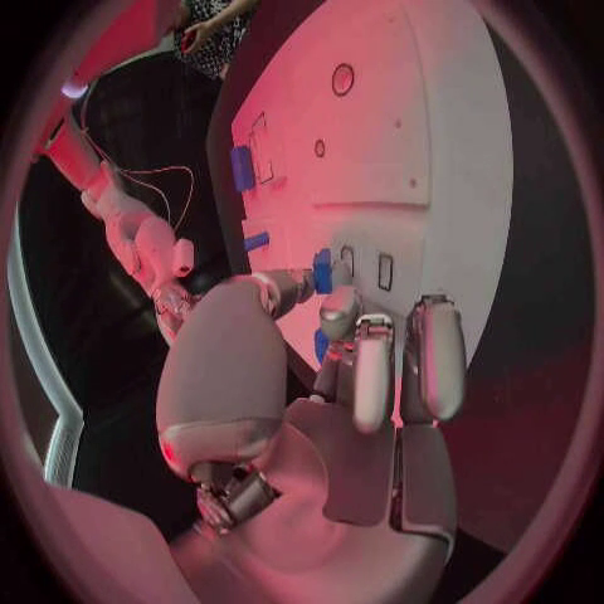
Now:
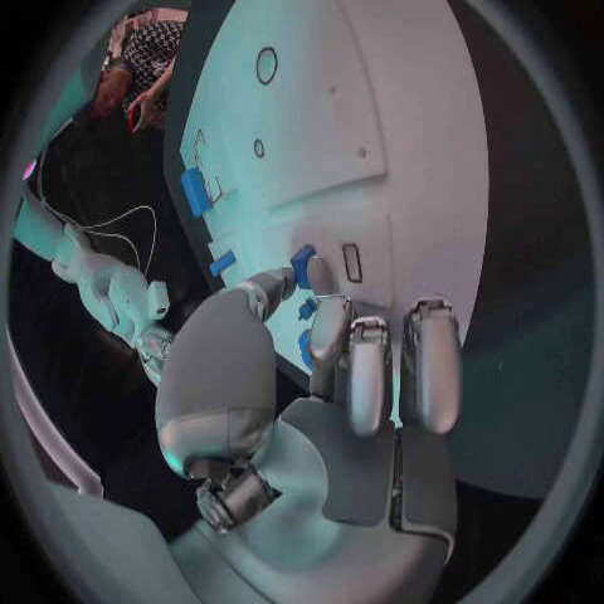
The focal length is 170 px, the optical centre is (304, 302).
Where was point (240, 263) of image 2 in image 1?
[272, 248]
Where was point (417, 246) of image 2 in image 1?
[442, 272]
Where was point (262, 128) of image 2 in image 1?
[327, 132]
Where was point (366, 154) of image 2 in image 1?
[416, 185]
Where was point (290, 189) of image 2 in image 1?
[341, 193]
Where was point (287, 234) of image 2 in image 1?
[329, 232]
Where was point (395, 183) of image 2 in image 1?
[434, 215]
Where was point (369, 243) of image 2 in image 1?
[403, 259]
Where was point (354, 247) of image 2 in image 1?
[389, 258]
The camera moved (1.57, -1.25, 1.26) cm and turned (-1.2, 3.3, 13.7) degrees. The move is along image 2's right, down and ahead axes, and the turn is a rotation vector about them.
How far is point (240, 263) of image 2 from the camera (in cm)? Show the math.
In image 1: (272, 248)
Lens distortion: too large to triangulate
Estimated depth: about 23.7 cm
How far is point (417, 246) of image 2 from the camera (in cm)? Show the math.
In image 1: (442, 272)
Lens distortion: too large to triangulate
Estimated depth: about 8.1 cm
